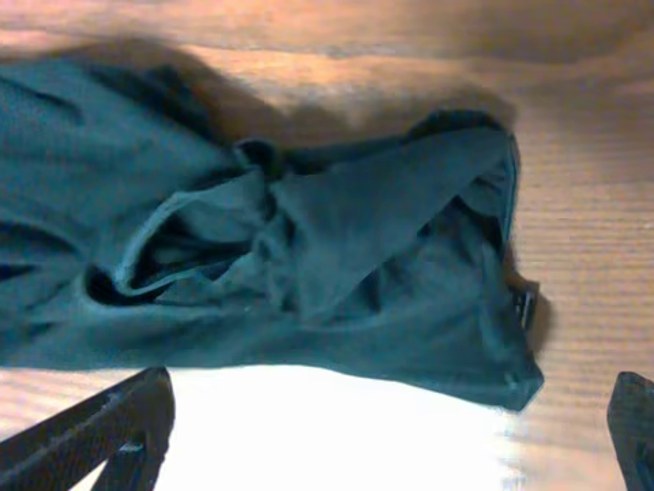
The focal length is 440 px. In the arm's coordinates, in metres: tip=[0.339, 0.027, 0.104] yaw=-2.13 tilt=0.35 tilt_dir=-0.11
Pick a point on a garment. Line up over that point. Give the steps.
Garment: at (172, 250)
Going straight down, the gripper lands at: (428, 296)
Gap right in the picture ≈ -0.119 m
Gap up in the picture ≈ 0.019 m
Picture right, in the arm's axes = (cos(yaw), sin(yaw)) = (cos(-2.13), sin(-2.13)) = (-0.531, -0.848)
Picture up, in the arm's axes = (-sin(yaw), cos(yaw)) = (0.848, -0.531)
Move = gap right · picture right + gap up · picture up = -0.119 · (-0.531, -0.848) + 0.019 · (0.848, -0.531) = (0.079, 0.091) m
Goal = tip + move = (0.339, 0.027) + (0.079, 0.091) = (0.418, 0.118) m
Distance to move = √(0.079² + 0.091²) = 0.121 m
Lined up to begin with (within 0.02 m)? 0.121 ≥ 0.02, so no
